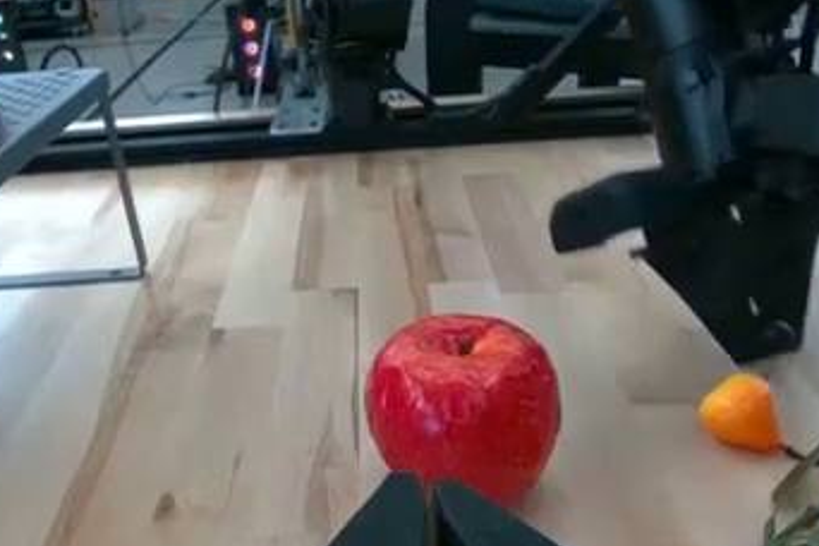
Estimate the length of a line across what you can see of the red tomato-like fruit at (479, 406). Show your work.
Physical span ≈ 7.8 cm
Endpoints: (369, 377), (559, 427)
Span in the image = √((559 − 369)² + (427 − 377)²) = 196 px
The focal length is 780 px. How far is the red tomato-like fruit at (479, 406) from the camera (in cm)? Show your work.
Depth = focal length × physical span / span in the image = 780 × 7.8 / 196 = 31.0 cm
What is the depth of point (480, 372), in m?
0.293
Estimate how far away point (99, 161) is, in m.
0.752
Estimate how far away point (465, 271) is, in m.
0.533
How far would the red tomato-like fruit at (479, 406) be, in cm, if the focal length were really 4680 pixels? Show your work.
Depth = focal length × physical span / span in the image = 4680 × 7.8 / 196 = 186.2 cm
